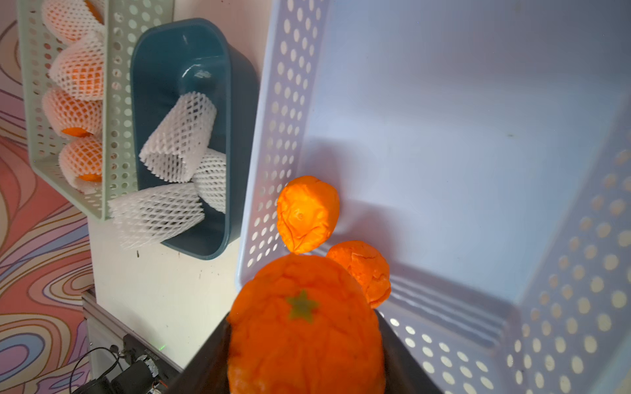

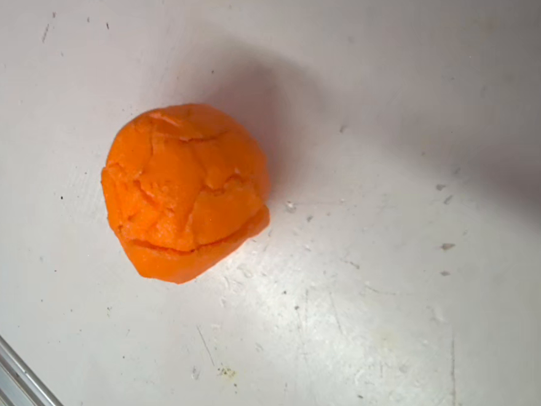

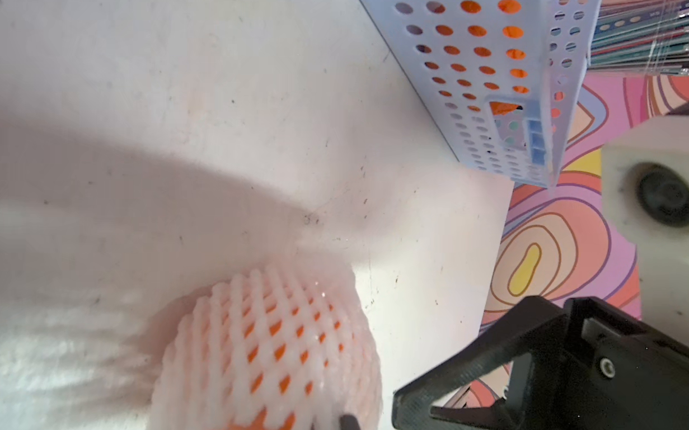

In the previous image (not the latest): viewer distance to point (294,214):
0.195 m
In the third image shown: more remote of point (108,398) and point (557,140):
Point (557,140)
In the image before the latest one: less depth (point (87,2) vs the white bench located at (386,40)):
The white bench located at (386,40)
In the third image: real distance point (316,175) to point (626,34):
0.464 m
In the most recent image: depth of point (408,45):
0.198 m
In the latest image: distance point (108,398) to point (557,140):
0.361 m
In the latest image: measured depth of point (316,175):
0.174 m
